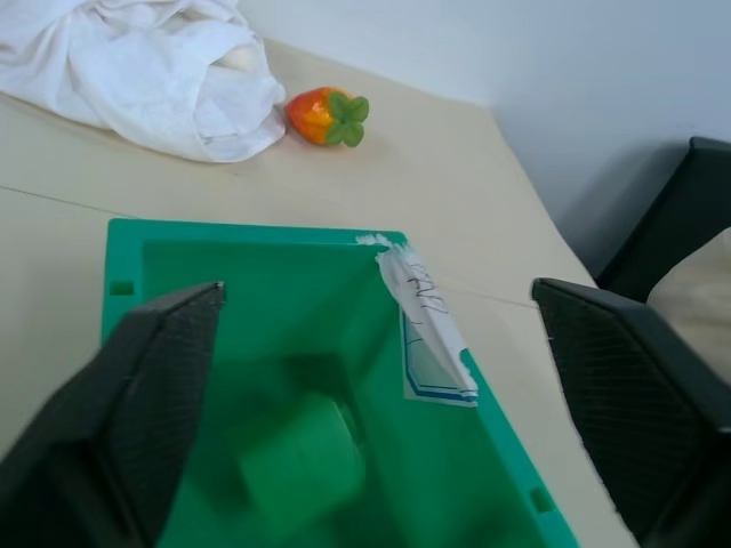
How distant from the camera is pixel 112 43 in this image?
1.182 feet

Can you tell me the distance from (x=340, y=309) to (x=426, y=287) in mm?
51

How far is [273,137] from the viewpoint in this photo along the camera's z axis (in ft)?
1.332

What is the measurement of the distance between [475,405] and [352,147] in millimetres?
357

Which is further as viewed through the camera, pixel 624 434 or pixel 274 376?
pixel 274 376

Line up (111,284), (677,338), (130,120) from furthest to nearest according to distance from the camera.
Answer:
(130,120), (111,284), (677,338)

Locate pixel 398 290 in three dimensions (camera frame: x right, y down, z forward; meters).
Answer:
(0.016, 0.008, 0.194)

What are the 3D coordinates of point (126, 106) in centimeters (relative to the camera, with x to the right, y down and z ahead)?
(-17.6, -12.4, 33.7)

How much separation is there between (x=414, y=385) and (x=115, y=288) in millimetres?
116

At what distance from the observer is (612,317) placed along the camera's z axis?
0.072m

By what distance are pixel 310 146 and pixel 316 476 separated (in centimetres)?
33.1

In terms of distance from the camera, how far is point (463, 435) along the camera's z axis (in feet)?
0.544

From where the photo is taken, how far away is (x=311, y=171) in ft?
1.330

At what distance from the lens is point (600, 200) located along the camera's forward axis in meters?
0.834

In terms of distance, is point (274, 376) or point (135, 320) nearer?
point (135, 320)

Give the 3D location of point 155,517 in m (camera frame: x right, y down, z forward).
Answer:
(-0.030, 0.036, 0.066)

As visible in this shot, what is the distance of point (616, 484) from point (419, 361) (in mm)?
109

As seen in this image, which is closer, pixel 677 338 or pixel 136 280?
pixel 677 338

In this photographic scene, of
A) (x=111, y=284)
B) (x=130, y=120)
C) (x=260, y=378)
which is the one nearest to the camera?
(x=111, y=284)

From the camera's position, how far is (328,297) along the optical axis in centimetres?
21.0

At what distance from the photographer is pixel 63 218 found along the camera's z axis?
27.3 centimetres

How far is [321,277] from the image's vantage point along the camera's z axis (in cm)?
20.0

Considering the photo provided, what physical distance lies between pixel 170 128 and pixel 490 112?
0.506 meters
